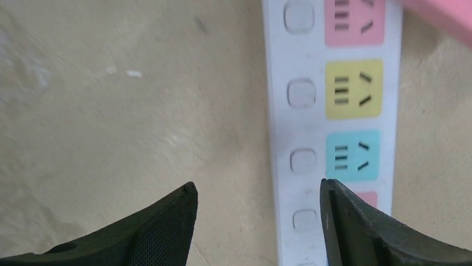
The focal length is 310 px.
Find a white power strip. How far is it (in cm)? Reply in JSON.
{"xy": [333, 23], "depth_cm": 16.9}
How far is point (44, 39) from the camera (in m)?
0.188
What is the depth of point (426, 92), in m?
0.217
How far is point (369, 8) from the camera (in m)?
0.169
